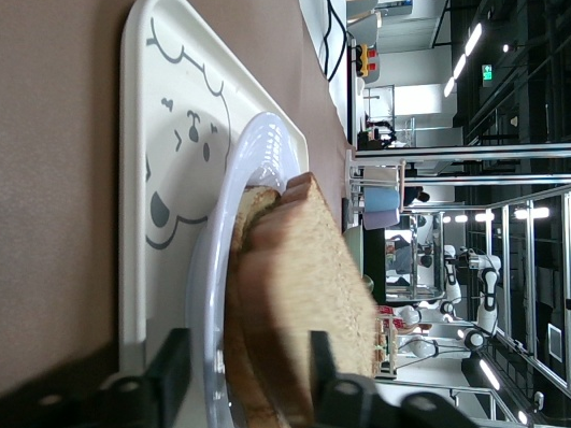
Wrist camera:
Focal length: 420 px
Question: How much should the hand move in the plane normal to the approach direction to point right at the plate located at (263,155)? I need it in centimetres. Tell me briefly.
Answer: Move 0.4 centimeters to the right and 8.5 centimeters up.

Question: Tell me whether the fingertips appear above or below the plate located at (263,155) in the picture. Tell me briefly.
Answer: In the picture, the fingertips are below the plate located at (263,155).

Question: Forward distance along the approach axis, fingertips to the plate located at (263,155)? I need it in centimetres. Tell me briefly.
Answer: 7.8 centimeters.

